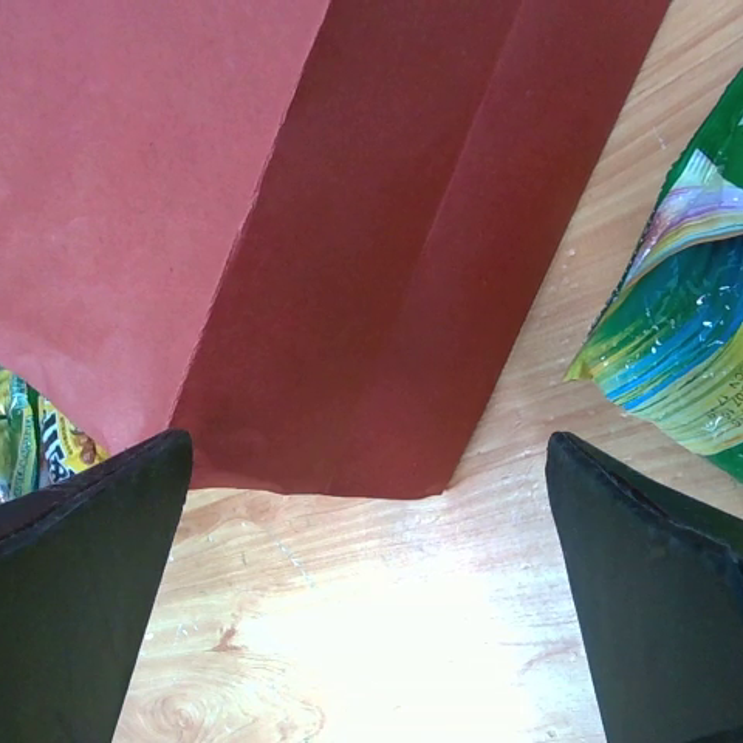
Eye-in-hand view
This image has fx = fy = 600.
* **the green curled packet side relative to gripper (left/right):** right
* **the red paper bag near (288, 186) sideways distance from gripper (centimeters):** 1.7 left
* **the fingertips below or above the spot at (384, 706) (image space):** above
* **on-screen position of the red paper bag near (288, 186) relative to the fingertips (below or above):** above
